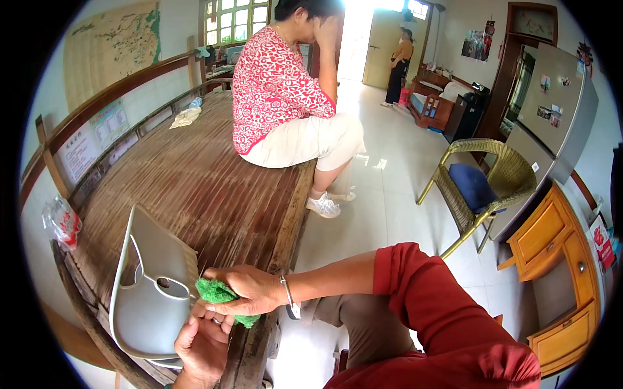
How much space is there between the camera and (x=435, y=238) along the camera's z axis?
126.9cm

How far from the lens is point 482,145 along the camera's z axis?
42.26 inches

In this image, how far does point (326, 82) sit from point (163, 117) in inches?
57.44

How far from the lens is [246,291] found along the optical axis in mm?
236

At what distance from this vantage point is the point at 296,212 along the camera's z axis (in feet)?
2.030

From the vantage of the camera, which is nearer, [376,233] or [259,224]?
[259,224]

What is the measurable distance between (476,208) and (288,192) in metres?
0.999

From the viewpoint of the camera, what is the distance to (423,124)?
2.914m

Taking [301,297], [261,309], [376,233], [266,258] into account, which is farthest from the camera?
[376,233]

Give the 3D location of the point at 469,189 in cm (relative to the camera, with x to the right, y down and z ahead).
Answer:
(88.3, -2.5, 97.9)

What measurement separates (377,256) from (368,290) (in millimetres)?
56

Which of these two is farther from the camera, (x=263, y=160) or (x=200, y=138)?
(x=200, y=138)

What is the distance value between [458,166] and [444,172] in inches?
4.54

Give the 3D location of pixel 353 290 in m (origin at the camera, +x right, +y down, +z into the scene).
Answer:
(0.045, 0.148, 0.277)

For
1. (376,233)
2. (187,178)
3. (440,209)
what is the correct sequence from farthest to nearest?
(440,209) → (376,233) → (187,178)

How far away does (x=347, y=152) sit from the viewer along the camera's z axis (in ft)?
2.133

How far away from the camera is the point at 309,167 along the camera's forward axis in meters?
0.787

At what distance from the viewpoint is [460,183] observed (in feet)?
3.325

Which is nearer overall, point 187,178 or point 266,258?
point 266,258

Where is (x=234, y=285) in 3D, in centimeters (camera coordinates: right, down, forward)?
(-12.3, 12.6, 23.4)

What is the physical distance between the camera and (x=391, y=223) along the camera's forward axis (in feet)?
4.339

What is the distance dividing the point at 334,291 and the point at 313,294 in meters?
0.032

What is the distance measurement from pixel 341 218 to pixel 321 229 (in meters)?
0.162
